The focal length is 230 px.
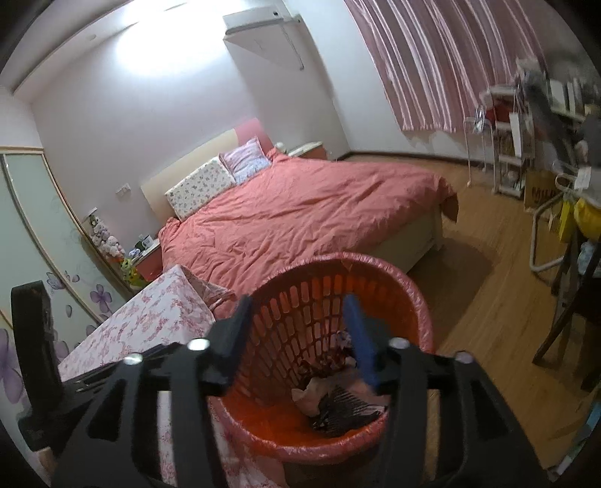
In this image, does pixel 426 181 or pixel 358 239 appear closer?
pixel 358 239

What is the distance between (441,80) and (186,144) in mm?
2579

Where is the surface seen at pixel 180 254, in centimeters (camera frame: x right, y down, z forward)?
(-77.5, 6.1, 136.5)

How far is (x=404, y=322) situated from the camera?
26.8 centimetres

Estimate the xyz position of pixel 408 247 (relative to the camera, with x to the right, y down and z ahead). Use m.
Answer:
(0.518, 0.012, 1.013)

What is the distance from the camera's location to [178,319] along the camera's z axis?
35.0 centimetres

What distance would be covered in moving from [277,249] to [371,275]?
24.78 inches

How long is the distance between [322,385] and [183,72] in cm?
290.9

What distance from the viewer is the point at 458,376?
0.060m

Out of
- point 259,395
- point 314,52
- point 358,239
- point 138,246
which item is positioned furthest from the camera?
point 314,52

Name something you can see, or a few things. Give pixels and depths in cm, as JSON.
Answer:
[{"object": "wooden floor", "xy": [488, 319], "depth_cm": 72.4}]

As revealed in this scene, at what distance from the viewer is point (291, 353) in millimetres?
401

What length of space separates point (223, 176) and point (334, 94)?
188.4cm

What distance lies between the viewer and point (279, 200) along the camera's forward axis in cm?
141.1

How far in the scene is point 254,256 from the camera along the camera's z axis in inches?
37.64

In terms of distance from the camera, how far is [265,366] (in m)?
0.347

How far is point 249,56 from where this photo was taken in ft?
6.700

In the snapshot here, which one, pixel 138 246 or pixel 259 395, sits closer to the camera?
pixel 259 395
